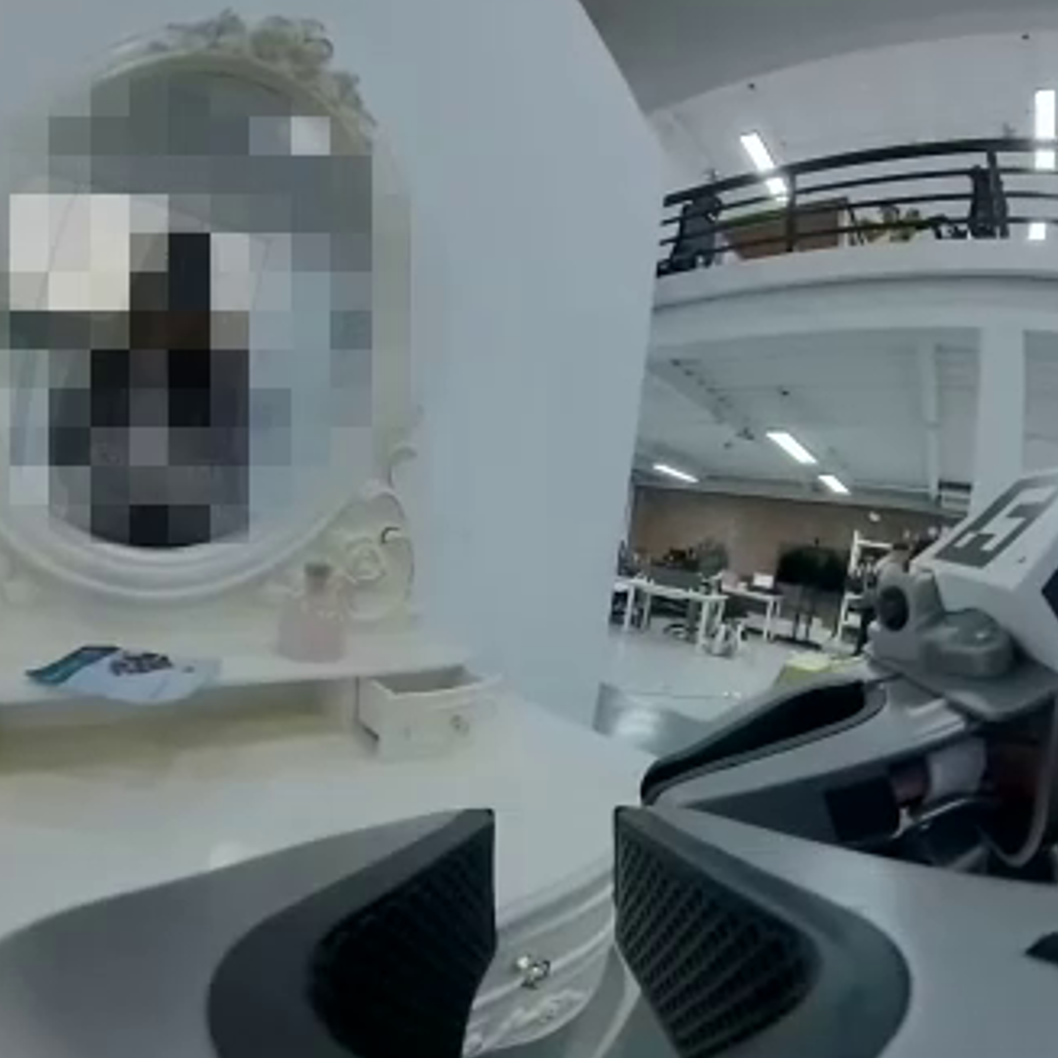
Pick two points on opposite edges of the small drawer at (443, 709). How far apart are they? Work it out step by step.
Real size ≈ 14.9 cm
Edges: (361, 722), (492, 703)
Size in the image = √((492 − 361)² + (722 − 703)²) = 132 px
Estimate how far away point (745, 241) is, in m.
2.831
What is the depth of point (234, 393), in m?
0.486
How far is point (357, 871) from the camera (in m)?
0.076
